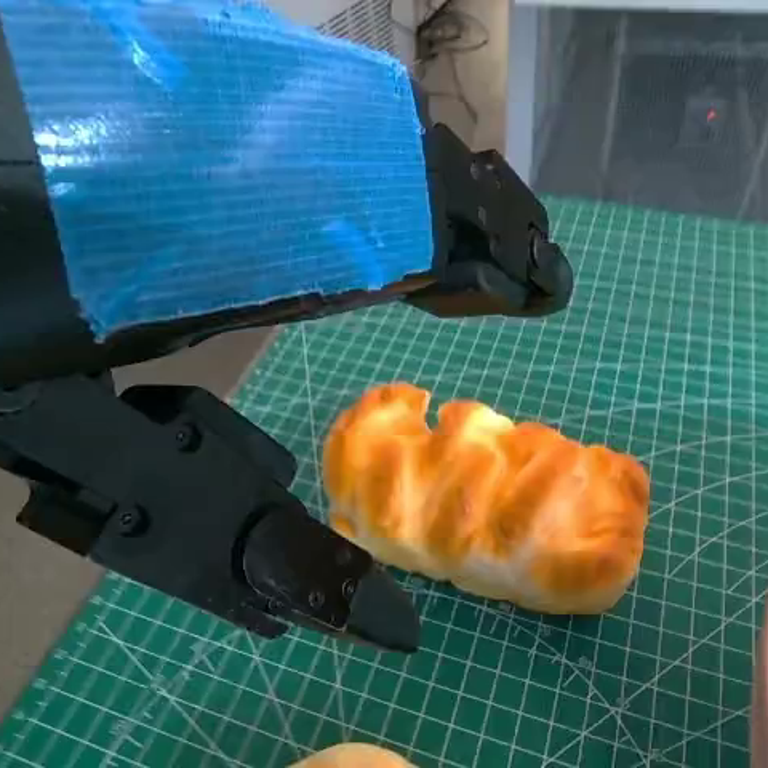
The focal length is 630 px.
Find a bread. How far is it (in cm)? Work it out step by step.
Pixel: (519, 512)
Opposite edges: (325, 446), (640, 554)
Span in pixels = sqrt((640 - 325)**2 + (554 - 446)**2) = 333 px
Physical span ~ 10.6 cm
Distance = focal length * physical span / span in pixels = 630 * 10.6 / 333 = 20.1 cm
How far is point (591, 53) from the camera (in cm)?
113.7
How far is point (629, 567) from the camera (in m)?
0.188
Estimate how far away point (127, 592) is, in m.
0.220
